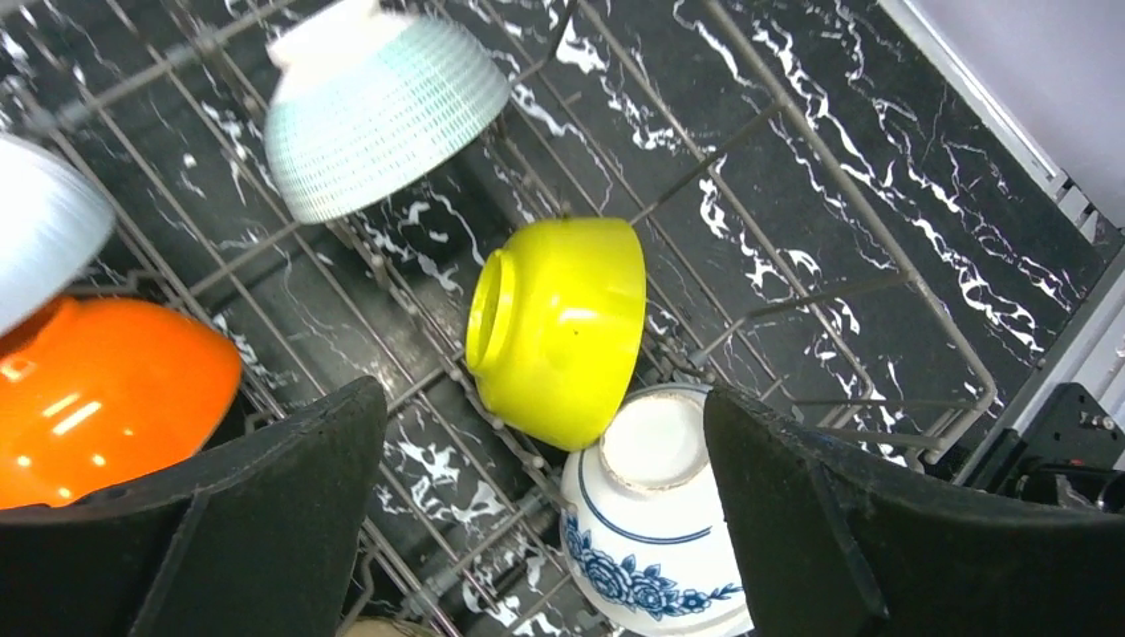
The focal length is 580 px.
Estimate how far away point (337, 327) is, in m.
0.34
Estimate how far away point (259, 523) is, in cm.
8.5
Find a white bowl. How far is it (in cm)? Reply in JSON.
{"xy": [650, 554], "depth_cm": 21.7}
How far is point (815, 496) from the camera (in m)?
0.09
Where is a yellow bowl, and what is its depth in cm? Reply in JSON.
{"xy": [556, 315], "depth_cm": 22.2}
